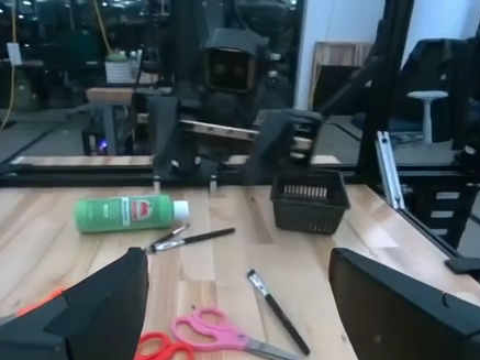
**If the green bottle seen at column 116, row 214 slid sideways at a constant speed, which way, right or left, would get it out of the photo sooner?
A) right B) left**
B

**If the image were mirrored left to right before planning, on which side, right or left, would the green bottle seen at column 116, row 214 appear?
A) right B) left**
A

